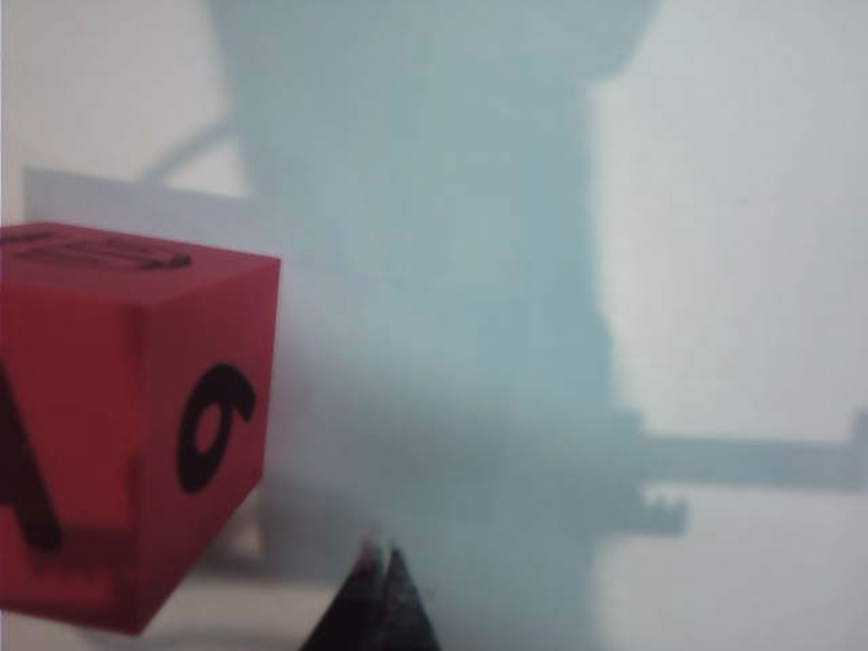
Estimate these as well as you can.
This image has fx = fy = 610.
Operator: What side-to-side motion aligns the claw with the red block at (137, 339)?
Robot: Approximately 3.2 cm to the left.
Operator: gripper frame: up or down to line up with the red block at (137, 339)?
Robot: Move up.
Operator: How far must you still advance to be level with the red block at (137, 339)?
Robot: 0.7 cm or so.
